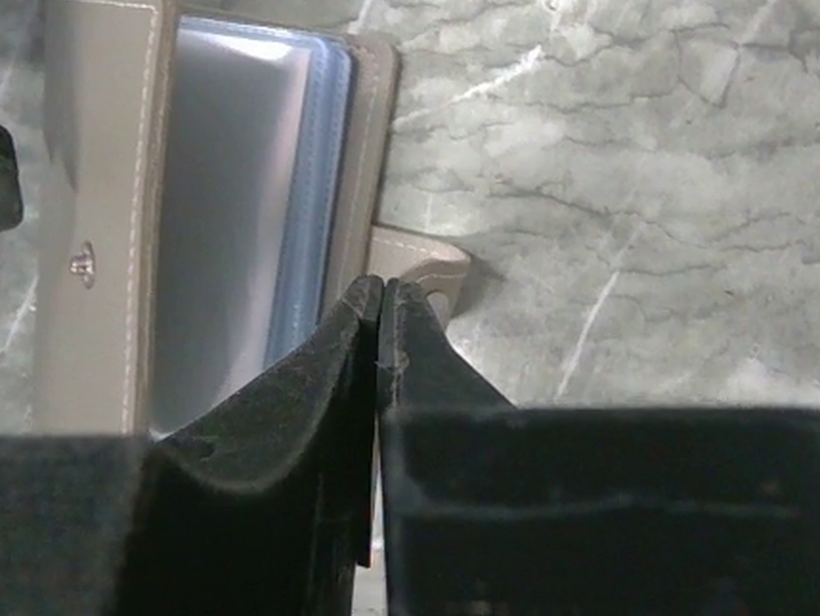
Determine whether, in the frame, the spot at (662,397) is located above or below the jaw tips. In the frame, the spot at (662,397) is below the jaw tips.
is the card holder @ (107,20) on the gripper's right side no
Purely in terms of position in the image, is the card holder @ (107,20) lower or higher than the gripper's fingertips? In the image, the card holder @ (107,20) appears higher than the gripper's fingertips.
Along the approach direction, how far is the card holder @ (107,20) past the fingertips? Something like 1.9 in.
